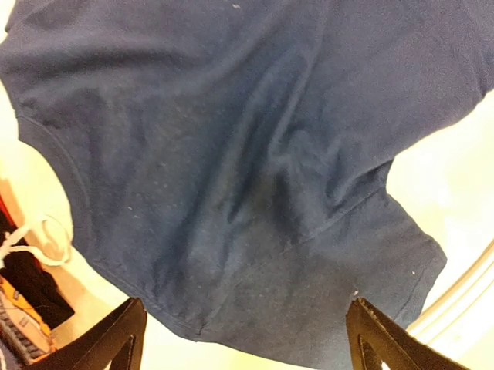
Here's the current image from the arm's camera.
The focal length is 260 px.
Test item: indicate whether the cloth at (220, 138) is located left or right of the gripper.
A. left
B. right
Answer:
A
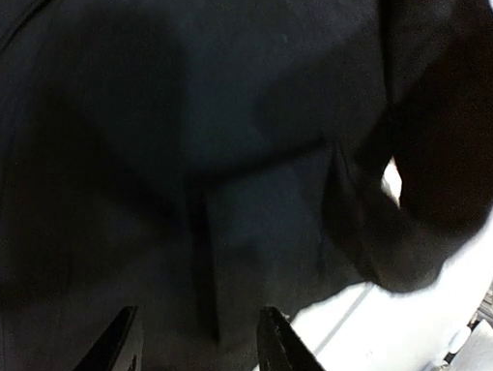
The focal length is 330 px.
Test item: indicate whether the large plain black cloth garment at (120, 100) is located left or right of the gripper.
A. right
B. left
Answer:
B
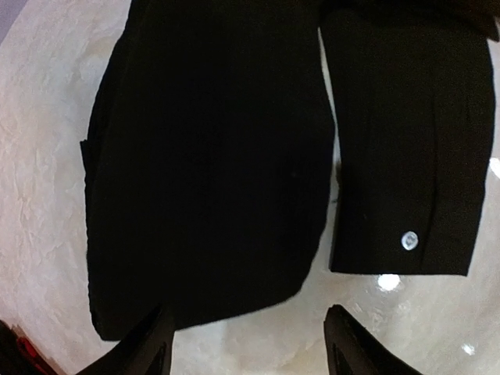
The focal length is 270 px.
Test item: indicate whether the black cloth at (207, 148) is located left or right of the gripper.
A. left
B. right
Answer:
A
